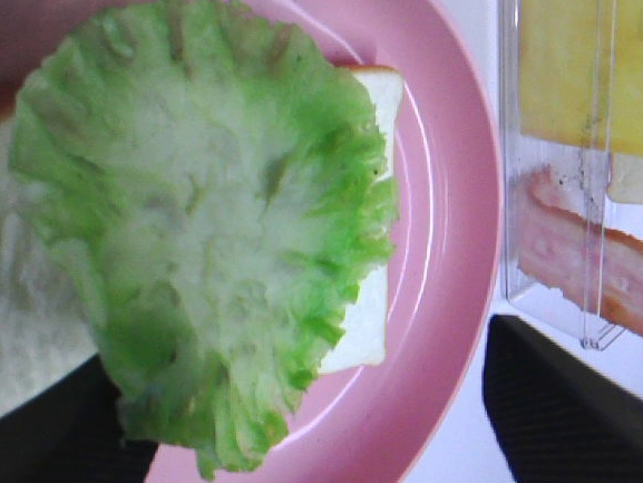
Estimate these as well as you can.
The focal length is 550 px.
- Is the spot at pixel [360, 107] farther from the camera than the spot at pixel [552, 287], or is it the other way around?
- the spot at pixel [552, 287]
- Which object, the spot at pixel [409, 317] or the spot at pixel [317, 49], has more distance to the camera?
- the spot at pixel [409, 317]
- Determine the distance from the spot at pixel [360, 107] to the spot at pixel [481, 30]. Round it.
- around 11 centimeters
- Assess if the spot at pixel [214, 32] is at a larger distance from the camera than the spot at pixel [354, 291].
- no
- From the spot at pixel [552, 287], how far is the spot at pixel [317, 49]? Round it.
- around 18 centimeters
